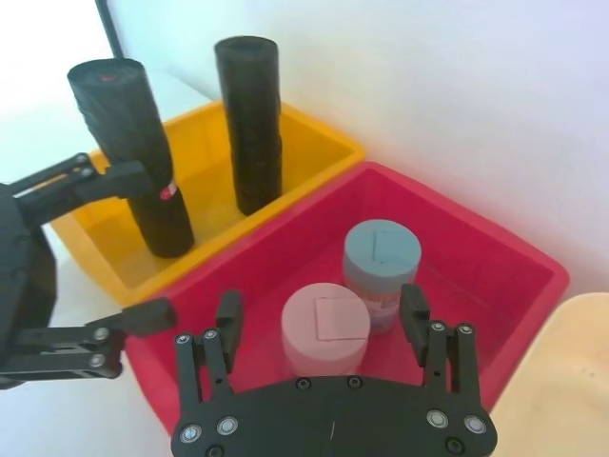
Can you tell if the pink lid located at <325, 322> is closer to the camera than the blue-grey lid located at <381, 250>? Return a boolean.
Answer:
True
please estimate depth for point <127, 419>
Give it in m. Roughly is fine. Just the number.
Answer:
0.25
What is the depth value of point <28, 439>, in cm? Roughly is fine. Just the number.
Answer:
24
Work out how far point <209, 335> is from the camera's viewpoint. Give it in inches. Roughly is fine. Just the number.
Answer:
6
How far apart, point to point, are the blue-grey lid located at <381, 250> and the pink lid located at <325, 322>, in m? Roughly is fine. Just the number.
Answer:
0.06
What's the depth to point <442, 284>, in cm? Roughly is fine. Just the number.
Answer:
31
